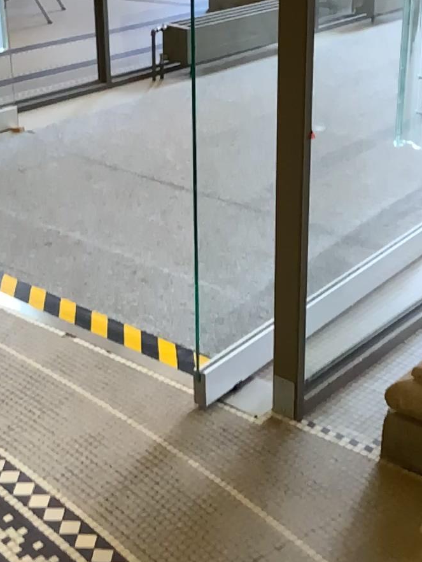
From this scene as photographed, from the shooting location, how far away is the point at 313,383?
2.80 m

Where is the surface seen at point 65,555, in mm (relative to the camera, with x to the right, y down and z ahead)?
(-307, 580, 2217)

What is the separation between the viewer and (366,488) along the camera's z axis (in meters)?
2.42

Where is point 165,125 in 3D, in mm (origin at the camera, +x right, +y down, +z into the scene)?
(-216, -742, 4840)

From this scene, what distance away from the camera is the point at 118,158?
4475mm

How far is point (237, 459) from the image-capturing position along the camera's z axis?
253cm

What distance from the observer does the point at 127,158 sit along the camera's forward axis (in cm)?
447

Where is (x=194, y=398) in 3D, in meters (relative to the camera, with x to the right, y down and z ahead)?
(-0.04, 0.31, 2.75)

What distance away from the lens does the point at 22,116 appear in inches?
193

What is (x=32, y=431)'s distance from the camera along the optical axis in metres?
2.64

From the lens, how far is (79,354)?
2996 millimetres

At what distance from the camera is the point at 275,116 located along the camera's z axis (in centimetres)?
236
